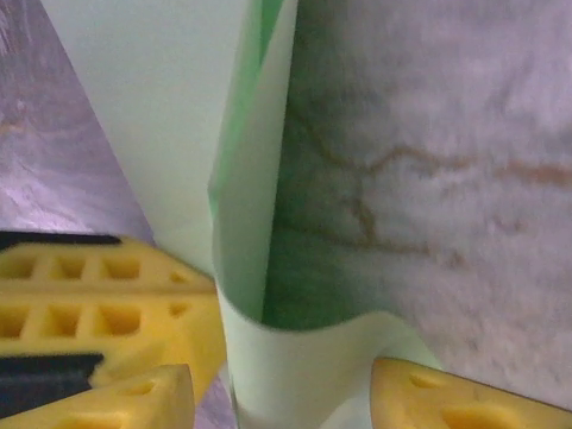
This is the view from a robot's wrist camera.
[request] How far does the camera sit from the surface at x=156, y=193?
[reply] approximately 13.1 cm
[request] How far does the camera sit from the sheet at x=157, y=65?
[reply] approximately 11.0 cm
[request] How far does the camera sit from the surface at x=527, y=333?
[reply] approximately 7.0 cm
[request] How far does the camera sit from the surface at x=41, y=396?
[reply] approximately 8.9 cm
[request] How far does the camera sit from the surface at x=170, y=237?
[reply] approximately 13.5 cm
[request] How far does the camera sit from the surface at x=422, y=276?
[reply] approximately 7.9 cm
